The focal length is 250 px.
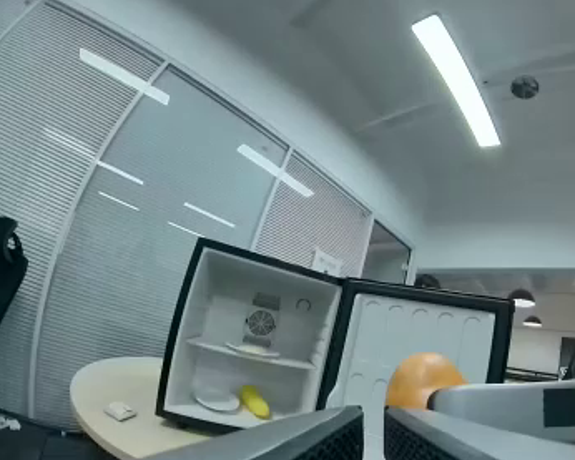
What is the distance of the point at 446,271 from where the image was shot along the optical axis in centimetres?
244.7

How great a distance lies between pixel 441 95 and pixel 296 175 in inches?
61.05

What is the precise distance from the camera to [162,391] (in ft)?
1.766

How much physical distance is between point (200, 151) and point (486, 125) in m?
2.059

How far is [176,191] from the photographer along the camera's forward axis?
160.6cm

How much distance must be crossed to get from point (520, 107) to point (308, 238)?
243.2cm

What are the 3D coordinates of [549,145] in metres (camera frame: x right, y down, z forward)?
(2.667, -1.116, 1.757)

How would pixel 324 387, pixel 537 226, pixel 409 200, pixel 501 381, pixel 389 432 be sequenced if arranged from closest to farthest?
pixel 389 432 < pixel 501 381 < pixel 324 387 < pixel 537 226 < pixel 409 200

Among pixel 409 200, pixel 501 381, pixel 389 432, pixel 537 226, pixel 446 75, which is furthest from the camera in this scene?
pixel 409 200

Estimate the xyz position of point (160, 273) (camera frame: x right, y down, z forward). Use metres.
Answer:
(-0.758, 0.229, 1.497)

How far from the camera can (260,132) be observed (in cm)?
195.8

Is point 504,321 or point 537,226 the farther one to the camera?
point 537,226

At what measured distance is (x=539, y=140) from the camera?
1.804 metres

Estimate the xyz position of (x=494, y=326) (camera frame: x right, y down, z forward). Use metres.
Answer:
(0.410, 0.187, 0.363)

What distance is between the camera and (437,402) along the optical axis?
0.306ft

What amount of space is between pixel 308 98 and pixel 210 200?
129.9 centimetres

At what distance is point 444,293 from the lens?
0.462 metres

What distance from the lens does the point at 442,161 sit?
2.780 meters

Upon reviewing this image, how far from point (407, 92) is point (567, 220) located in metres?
2.102

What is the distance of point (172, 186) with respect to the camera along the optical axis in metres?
1.593

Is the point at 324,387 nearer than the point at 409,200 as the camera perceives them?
Yes

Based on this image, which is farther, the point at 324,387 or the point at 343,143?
the point at 343,143

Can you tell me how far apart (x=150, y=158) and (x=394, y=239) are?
245.6 centimetres
